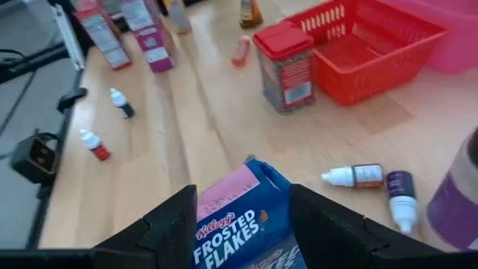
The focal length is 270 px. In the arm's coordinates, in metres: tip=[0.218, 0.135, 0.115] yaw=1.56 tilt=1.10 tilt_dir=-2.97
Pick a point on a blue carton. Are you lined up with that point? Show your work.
Blue carton: pixel (246, 262)
Going straight down, the gripper lands at: (243, 198)
Offset right in the picture ≈ -0.001 m
Offset up in the picture ≈ -0.025 m
Picture right, in the arm's axes = (cos(yaw), sin(yaw)) = (cos(1.56), sin(1.56)) = (0.011, 1.000)
Picture up, in the arm's axes = (-sin(yaw), cos(yaw)) = (-1.000, 0.011)
Move = offset right × picture right + offset up × picture up = -0.001 × (0.011, 1.000) + (-0.025) × (-1.000, 0.011) = (0.025, -0.001) m
Goal = tip + move = (0.218, 0.135) + (0.025, -0.001) = (0.243, 0.134) m
Distance to move = √(0.025² + (-0.001)²) = 0.025 m
Lined up (within 0.02 m)? 0.025 ≥ 0.02, so no
